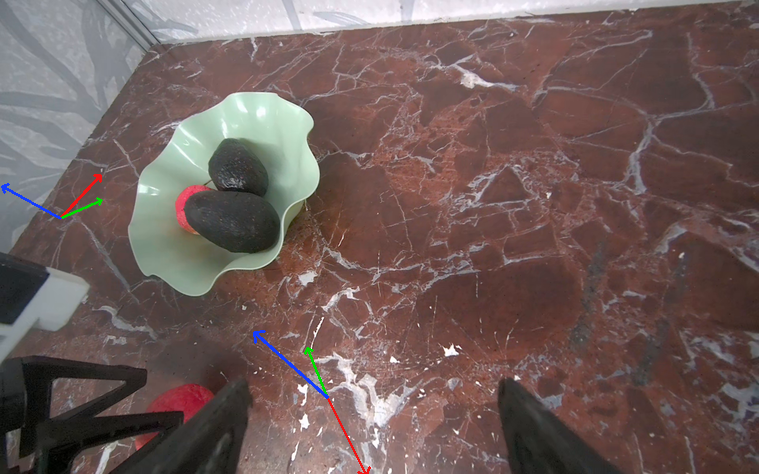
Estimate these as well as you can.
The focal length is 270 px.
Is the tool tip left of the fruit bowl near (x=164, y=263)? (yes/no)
No

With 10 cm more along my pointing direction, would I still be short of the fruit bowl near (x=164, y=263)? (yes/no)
Yes

